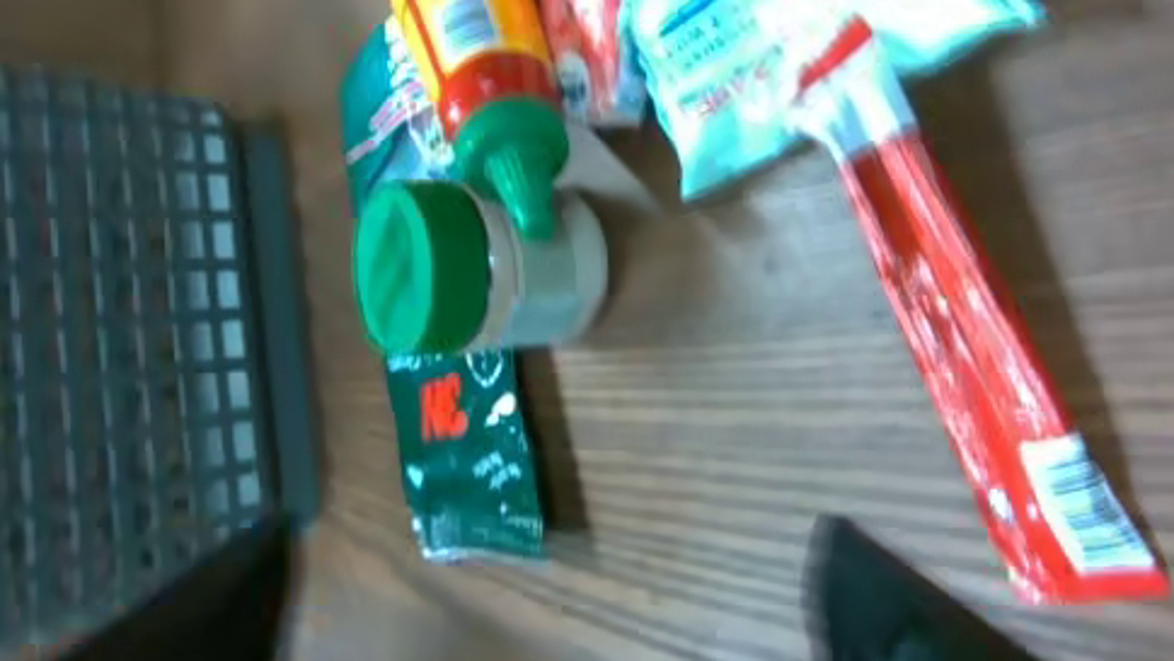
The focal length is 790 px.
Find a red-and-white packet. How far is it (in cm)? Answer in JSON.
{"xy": [1071, 543], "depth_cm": 17.8}
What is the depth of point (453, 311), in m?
0.276
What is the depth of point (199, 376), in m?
0.535
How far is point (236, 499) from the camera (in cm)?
53.2
